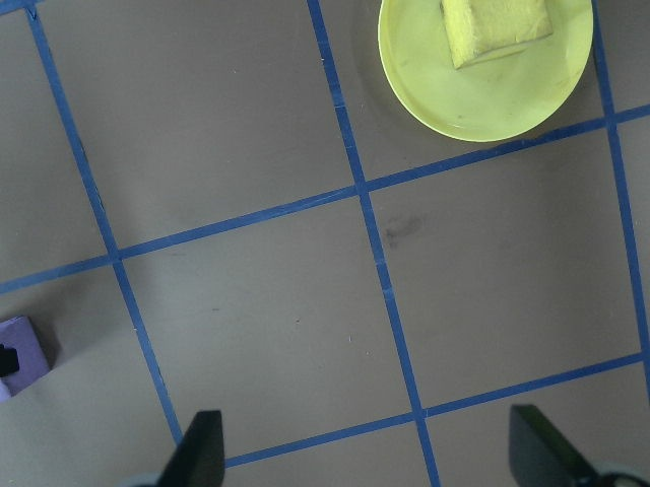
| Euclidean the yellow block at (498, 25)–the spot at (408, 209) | 16.9 centimetres |
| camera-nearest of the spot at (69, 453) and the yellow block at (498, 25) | the yellow block at (498, 25) |
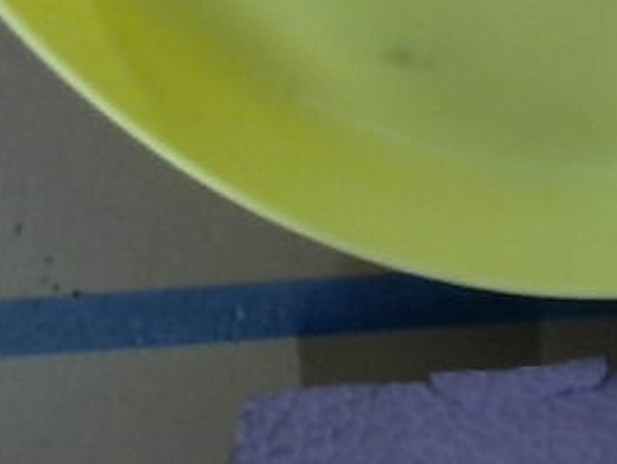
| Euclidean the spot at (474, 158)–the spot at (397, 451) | 4.2 centimetres |
